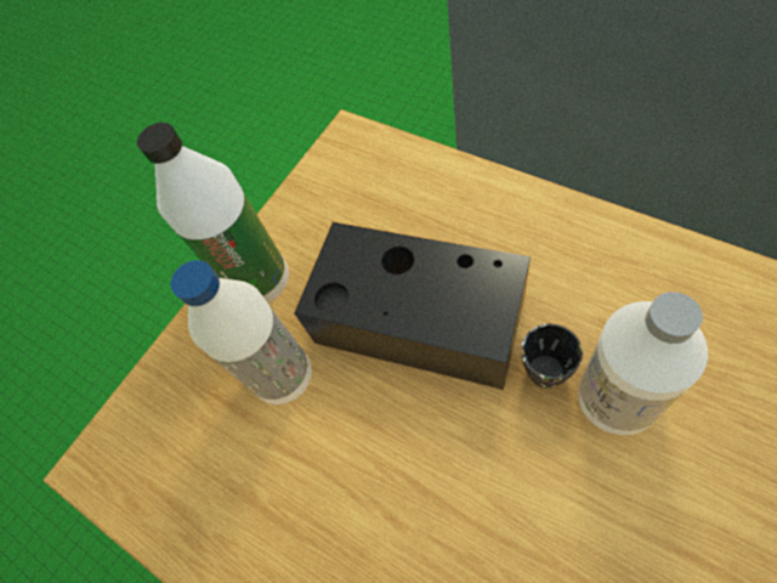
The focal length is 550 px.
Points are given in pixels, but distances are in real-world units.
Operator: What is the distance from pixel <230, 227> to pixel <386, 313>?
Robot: 15.6 cm
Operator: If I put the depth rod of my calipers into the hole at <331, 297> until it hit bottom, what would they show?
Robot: 1.0 cm
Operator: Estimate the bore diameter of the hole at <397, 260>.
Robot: 3.1 cm
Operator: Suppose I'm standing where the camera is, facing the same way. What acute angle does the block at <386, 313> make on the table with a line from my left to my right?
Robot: 18°
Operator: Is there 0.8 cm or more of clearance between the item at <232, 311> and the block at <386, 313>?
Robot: yes
